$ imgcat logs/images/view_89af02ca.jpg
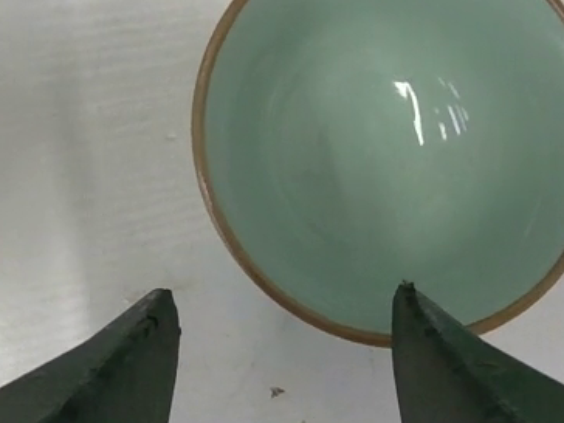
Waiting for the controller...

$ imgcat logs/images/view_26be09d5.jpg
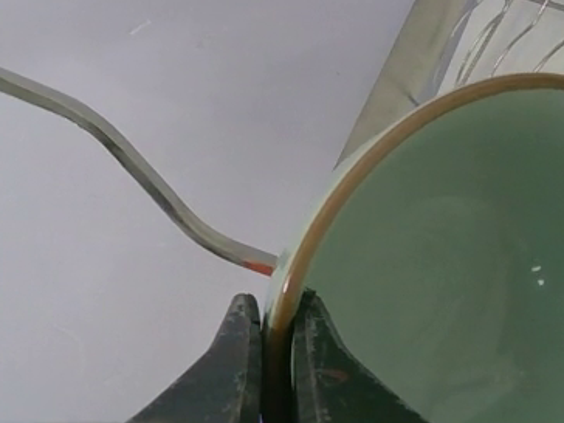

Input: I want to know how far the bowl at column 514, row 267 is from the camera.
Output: It's roughly 17.8 centimeters from the lens.
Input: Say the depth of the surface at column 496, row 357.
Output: About 18.1 centimeters.
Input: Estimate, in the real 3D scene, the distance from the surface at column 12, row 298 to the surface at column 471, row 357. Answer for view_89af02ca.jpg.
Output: Looks like 17.8 centimeters.
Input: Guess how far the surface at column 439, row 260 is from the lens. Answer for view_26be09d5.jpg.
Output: The depth is 17.1 centimeters.
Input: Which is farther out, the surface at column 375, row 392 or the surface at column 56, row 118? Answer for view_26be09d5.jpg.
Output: Looks like the surface at column 56, row 118.
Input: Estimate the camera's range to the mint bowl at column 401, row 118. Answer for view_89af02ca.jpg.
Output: Approximately 22.4 centimeters.
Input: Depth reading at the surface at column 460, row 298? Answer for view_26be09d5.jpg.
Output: Maybe 17.7 centimeters.
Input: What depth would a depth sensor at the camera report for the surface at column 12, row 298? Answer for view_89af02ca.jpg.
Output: Approximately 23.1 centimeters.
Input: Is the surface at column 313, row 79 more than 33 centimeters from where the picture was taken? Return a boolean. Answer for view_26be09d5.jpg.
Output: True
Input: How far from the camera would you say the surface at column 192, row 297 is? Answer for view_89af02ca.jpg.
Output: The surface at column 192, row 297 sits about 23.8 centimeters away.
